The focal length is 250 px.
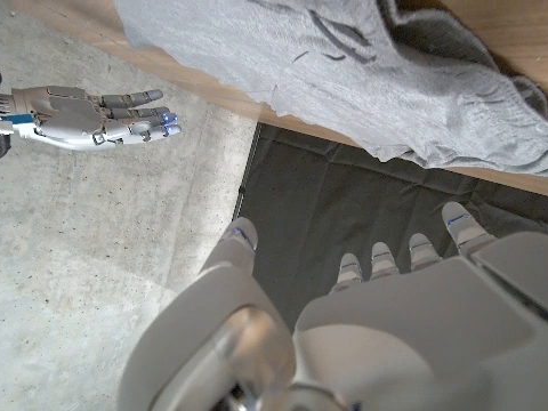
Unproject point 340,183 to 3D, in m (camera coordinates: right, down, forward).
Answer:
(0.206, -0.061, 0.749)

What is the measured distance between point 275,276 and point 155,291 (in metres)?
0.569

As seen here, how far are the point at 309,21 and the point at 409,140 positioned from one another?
23.2cm

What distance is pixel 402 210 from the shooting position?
607 millimetres

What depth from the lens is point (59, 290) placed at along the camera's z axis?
916 millimetres

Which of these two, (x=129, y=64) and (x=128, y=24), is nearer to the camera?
(x=128, y=24)

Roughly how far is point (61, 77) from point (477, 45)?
924mm

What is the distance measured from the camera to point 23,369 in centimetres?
92.5

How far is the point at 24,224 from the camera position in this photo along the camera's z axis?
0.809 meters

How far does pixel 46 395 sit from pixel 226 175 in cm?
97.4

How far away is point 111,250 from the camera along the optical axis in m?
0.973

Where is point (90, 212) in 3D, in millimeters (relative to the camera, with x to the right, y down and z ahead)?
(-575, 25, 895)

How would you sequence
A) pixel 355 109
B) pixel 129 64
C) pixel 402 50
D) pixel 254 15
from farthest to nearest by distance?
pixel 129 64 > pixel 355 109 > pixel 254 15 > pixel 402 50

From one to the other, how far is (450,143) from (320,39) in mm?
190

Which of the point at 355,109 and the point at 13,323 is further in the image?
the point at 13,323

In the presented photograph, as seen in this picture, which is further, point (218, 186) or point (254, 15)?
point (218, 186)

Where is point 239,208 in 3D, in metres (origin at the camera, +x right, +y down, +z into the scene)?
(-0.138, 0.014, 1.097)

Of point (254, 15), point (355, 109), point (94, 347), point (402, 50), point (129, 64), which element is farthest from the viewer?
point (94, 347)

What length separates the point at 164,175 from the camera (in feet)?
3.245

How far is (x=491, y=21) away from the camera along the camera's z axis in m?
0.133

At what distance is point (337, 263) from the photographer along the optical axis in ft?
2.375

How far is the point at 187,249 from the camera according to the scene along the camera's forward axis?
3.836 ft

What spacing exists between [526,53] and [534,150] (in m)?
0.110
